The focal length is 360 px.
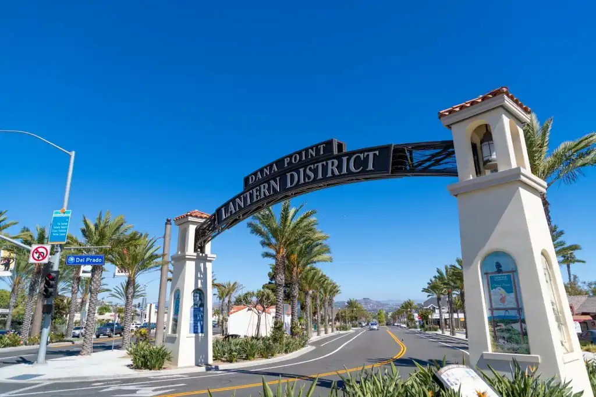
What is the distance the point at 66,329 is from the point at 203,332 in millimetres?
35748

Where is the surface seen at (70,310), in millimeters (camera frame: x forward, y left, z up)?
(34469, 21843, -10768)

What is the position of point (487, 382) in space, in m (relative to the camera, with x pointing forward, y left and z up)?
(5.90, -3.12, -3.03)

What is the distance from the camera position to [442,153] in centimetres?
928

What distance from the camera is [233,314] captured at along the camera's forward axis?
1761 inches

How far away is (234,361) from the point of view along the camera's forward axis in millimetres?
17969

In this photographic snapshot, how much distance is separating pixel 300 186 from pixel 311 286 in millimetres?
34784

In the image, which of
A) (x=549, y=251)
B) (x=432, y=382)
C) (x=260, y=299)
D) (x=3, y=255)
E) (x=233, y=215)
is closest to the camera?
(x=432, y=382)

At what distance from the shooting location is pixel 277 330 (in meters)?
23.8

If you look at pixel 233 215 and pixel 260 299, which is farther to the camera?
pixel 260 299

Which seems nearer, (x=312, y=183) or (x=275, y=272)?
(x=312, y=183)

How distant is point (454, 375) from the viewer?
5254mm

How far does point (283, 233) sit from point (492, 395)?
21.2 meters

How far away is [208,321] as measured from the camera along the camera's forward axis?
55.7 feet

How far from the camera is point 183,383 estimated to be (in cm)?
1248

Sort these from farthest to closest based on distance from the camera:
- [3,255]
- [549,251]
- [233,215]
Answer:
[3,255], [233,215], [549,251]

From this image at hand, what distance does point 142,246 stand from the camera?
24906 millimetres

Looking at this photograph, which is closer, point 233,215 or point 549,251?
point 549,251

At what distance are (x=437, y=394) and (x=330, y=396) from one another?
5.89 ft

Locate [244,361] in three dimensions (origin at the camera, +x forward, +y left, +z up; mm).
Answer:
(18109, 2718, -8243)

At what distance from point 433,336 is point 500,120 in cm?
4671

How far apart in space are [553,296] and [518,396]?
2.70 meters

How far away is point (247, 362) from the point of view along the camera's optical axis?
703 inches
